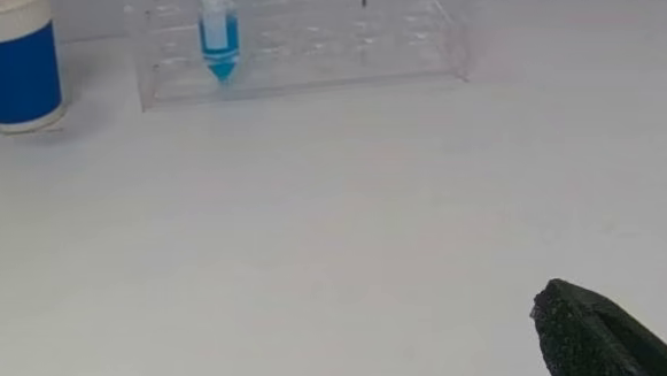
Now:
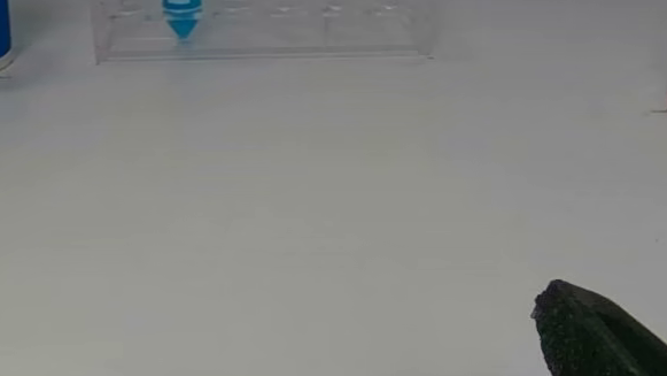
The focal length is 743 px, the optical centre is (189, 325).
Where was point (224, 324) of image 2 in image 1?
[272, 359]
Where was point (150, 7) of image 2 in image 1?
[190, 53]
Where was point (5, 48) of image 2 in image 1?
[56, 102]
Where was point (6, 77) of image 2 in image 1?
[58, 130]
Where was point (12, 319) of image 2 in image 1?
[74, 363]
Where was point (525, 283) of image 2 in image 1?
hidden
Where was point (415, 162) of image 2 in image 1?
[453, 188]
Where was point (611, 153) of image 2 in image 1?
[652, 166]
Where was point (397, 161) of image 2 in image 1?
[436, 188]
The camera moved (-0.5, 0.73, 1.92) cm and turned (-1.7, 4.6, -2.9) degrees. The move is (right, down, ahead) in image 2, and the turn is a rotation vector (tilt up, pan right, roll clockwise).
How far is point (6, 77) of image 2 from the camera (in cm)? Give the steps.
Same point in image 1: (58, 130)
Lens distortion: small
With the camera's turn undone = (58, 130) rotated by (1.7, -4.6, 2.9) degrees = (5, 95)
Disparity in y = 95 − 77 = 18 px
Pixels from centre = 95 − 325 = -230 px
Depth = (focal length × move down − pixels from centre × move ahead) ÷ disparity = (743 × 0.73 − (-230) × 1.92) ÷ 18 = (542.39 − (-441.6)) ÷ 18 = 983.99 ÷ 18 = 54.7 cm
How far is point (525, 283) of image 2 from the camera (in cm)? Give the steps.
Same point in image 1: hidden, so can't triangulate
Depth ≈ 33.6 cm
